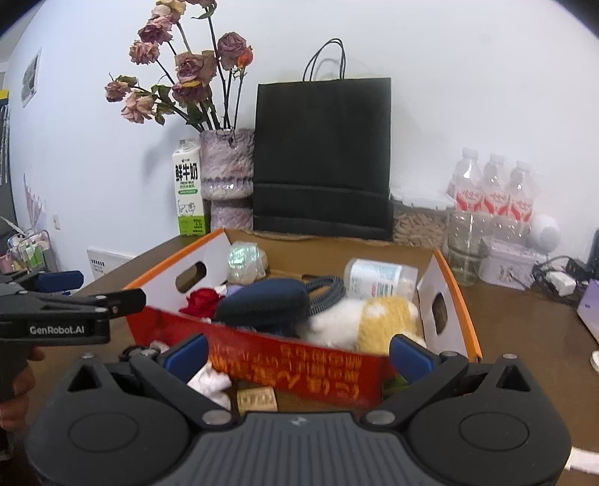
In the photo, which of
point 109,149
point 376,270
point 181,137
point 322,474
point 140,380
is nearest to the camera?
point 322,474

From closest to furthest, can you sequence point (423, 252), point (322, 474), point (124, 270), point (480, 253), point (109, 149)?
point (322, 474), point (423, 252), point (480, 253), point (124, 270), point (109, 149)

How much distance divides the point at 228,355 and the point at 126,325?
194mm

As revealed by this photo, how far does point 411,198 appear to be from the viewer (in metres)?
0.43

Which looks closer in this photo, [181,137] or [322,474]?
[322,474]

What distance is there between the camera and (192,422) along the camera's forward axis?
0.05 meters

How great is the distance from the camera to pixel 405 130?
0.49 meters

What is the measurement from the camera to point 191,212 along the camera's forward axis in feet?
2.03

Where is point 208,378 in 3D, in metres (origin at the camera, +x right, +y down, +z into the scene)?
(-0.076, 0.090, 0.210)

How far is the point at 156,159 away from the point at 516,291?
37.78 inches

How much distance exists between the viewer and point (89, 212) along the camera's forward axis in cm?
93.5

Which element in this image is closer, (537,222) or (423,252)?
(423,252)

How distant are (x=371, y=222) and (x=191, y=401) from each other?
45.5cm

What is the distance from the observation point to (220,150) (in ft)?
1.64

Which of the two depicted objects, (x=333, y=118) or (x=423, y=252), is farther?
(x=333, y=118)

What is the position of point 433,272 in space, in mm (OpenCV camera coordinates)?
(177, 4, 341)

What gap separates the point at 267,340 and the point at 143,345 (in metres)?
0.17

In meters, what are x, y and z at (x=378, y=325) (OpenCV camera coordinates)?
(0.069, 0.049, 0.237)

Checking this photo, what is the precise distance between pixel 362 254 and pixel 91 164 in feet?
3.62

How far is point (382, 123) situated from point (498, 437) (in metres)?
0.46

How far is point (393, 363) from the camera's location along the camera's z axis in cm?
12.6

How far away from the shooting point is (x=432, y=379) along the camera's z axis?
0.07 meters

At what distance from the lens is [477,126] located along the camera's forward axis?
424mm
